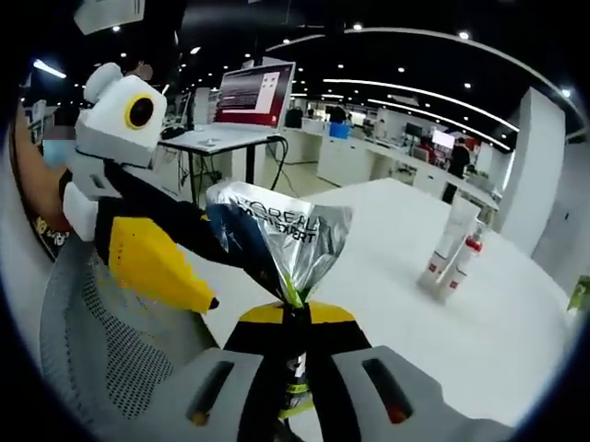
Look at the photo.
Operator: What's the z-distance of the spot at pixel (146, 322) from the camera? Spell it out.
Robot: seven inches
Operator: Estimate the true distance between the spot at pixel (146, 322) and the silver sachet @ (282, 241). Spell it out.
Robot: ten inches
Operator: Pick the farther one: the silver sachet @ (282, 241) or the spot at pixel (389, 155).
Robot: the spot at pixel (389, 155)
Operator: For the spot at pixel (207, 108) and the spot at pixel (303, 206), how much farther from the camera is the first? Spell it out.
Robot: one hundred sixty-seven inches
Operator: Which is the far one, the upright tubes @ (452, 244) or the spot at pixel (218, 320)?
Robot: the upright tubes @ (452, 244)
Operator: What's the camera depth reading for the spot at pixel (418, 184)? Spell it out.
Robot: seventy-nine inches
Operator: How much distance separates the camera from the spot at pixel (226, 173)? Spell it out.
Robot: seventy-eight inches
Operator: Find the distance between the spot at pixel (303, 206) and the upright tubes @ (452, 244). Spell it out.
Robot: twelve inches
